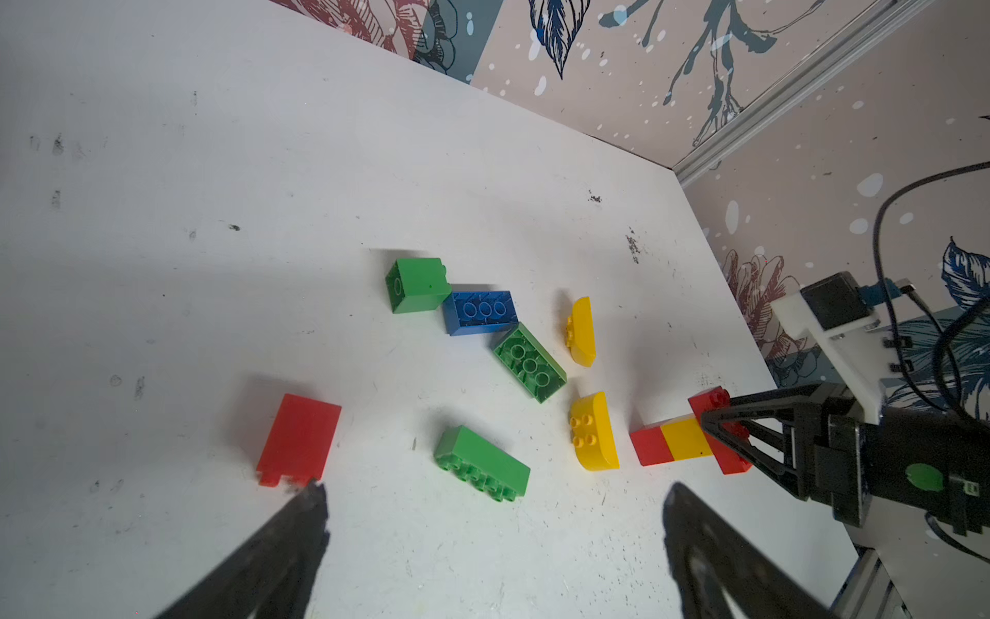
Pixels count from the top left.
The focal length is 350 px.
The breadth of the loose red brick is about 1.3 in.
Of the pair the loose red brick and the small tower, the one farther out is the small tower.
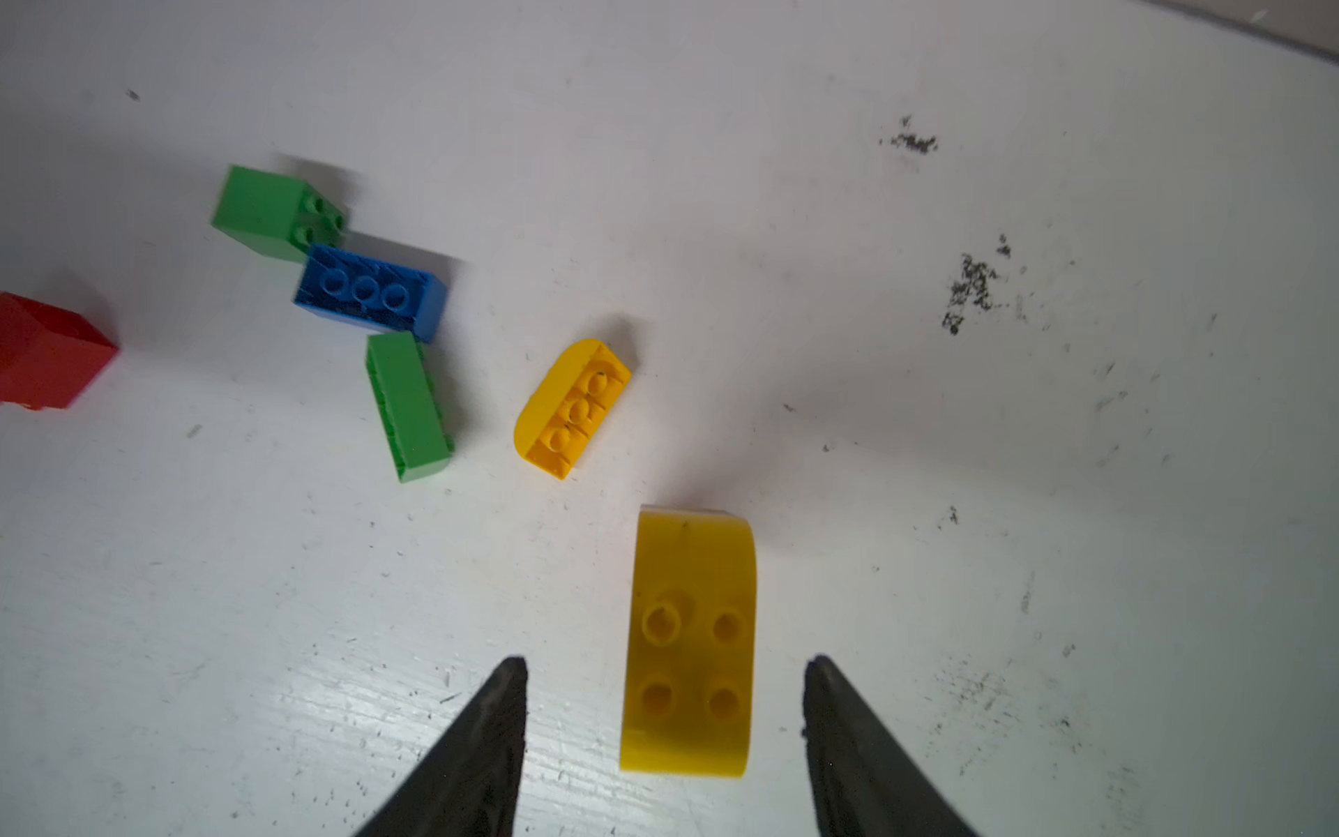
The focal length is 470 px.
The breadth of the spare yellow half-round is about 1.5 in.
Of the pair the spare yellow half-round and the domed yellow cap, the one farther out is the spare yellow half-round.
